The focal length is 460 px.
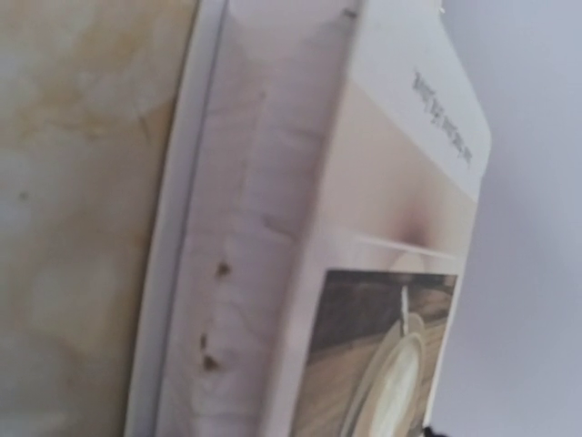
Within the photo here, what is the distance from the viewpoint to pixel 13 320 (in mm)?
72

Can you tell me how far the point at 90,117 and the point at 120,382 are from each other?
5.7cm

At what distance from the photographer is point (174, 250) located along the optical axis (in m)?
0.10

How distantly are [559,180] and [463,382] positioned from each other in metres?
0.15

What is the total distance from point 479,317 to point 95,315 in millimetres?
281

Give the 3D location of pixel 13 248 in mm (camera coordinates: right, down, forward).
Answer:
(-46, 5, 71)

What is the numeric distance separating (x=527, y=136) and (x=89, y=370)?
30.8 centimetres

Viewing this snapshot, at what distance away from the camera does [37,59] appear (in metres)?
0.07

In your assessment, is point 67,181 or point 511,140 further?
point 511,140

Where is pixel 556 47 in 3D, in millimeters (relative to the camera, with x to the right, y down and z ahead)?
(191, -121, 290)

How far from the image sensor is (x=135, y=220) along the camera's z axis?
9.4cm

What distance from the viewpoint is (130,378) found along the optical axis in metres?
0.10

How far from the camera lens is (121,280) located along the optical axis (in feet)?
0.30

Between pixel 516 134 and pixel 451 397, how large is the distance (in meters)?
0.19

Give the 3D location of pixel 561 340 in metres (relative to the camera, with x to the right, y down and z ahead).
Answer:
(0.182, 0.081, 0.276)

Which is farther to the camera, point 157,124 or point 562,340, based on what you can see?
point 562,340

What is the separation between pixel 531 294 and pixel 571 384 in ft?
0.22

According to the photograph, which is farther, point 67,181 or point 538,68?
point 538,68

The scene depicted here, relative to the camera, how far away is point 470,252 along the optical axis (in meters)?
0.31

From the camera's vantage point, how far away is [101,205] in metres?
0.09

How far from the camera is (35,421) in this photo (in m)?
0.08
